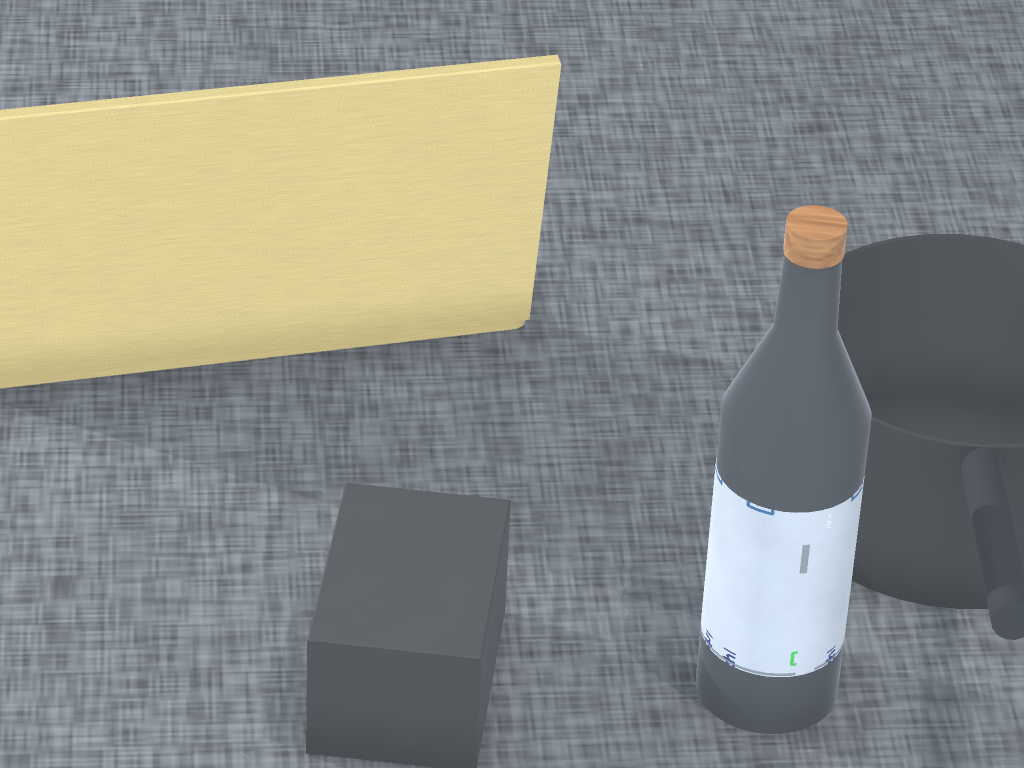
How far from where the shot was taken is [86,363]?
219.5 cm

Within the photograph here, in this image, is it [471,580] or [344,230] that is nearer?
[471,580]

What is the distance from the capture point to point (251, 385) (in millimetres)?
2208

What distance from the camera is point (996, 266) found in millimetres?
2165

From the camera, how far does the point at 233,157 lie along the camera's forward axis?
210.1 centimetres

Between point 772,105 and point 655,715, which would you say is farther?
point 772,105

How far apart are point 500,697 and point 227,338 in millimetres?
327

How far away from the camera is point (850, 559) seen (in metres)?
1.940

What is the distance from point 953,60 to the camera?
2530mm

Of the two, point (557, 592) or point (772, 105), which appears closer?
point (557, 592)

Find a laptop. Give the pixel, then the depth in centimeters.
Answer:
[271, 218], 214.4 centimeters

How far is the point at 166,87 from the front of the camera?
246.3 cm

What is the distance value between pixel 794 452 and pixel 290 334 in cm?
44.5

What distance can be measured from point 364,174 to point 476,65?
9.4cm

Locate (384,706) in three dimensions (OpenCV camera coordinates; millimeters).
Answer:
(-65, 165, 1930)

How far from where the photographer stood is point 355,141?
211.5 cm

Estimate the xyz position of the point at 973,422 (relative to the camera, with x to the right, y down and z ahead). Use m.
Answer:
(0.270, 0.023, 2.202)

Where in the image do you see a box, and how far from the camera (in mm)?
(407, 627), 1920 mm

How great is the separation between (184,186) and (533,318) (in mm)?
266
